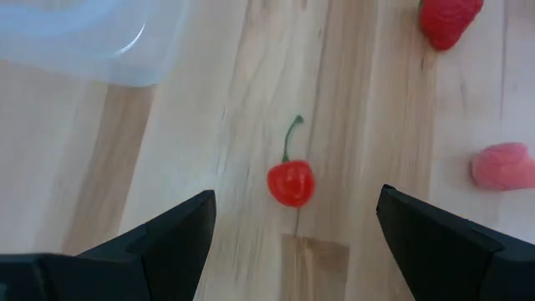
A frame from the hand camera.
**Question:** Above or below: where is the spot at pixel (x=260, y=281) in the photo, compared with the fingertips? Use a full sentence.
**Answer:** The spot at pixel (x=260, y=281) appears below the fingertips in the photo.

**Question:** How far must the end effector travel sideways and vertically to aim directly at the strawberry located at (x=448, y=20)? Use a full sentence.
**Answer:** To center the strawberry located at (x=448, y=20) on the tool axis, the gripper moves 0.099m to the right and 0.076m up.

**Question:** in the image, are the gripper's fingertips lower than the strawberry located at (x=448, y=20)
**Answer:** Yes.

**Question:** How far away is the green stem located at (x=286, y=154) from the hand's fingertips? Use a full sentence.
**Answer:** From the fingertips, the distance to the green stem located at (x=286, y=154) comes to 0.056m.

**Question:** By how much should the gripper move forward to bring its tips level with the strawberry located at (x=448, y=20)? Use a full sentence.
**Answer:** Only counting the approach direction, the strawberry located at (x=448, y=20) is forward of the fingertip plane by 0.085m.

